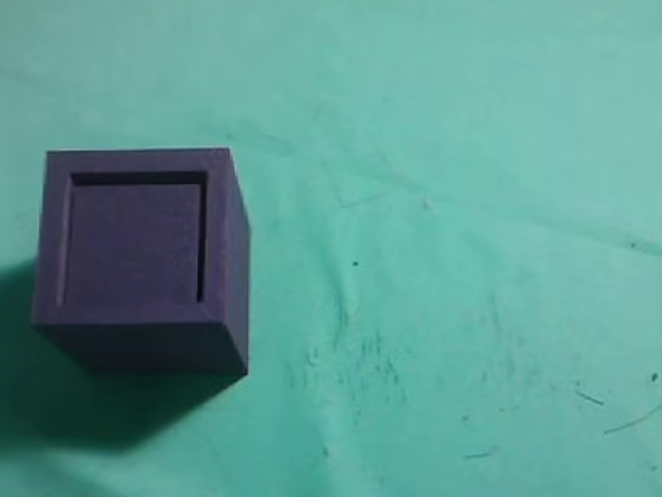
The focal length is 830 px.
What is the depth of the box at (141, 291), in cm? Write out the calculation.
True size ≈ 10.9 cm
Opposite edges: (139, 374), (145, 150)
Size in the image = √((145 − 139)² + (374 − 150)²) = 224 px
Distance = focal length × true size ÷ size in the image = 830 × 10.9 ÷ 224 = 40.4 cm
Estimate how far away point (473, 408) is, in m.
0.41
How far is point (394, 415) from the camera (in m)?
0.41
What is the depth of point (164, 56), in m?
0.48
